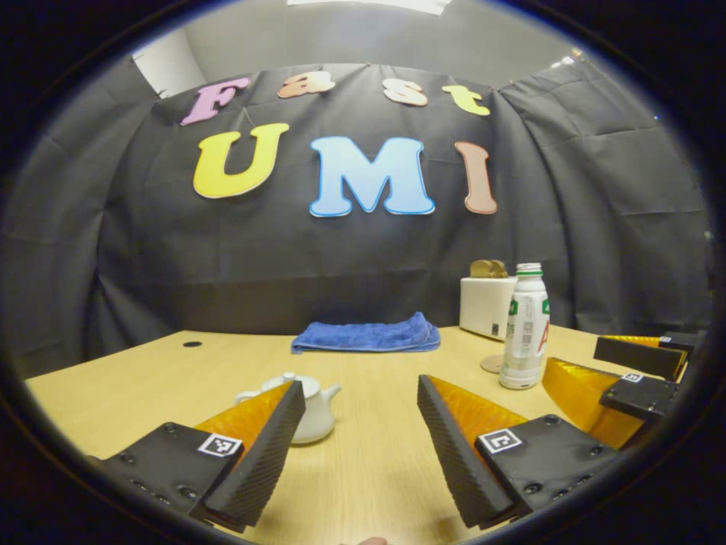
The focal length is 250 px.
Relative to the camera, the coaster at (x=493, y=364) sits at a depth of 39.5 centimeters.
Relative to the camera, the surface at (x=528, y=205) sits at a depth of 73.0 centimeters.
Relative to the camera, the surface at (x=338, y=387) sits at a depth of 26.6 centimeters.
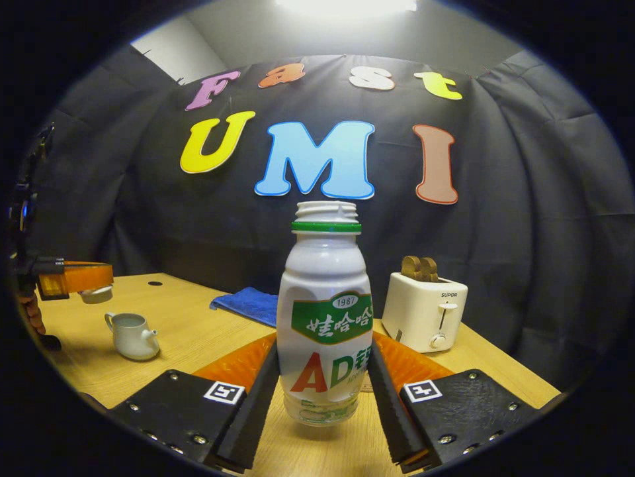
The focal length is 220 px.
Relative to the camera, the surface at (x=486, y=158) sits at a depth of 51.3 centimeters.
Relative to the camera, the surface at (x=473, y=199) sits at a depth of 52.6 centimeters.
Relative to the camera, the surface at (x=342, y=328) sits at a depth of 9.3 centimeters.
